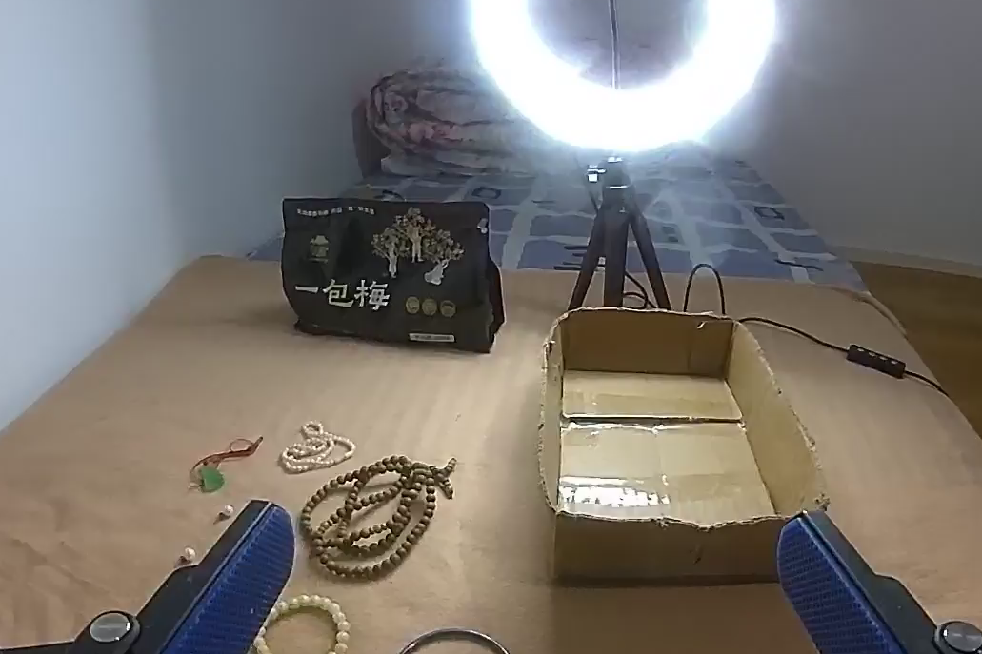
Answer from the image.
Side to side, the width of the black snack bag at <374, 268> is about 145 mm.
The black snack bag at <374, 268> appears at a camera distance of 586 mm.
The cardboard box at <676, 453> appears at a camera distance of 441 mm.
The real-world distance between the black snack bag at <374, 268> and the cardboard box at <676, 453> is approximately 349 mm.
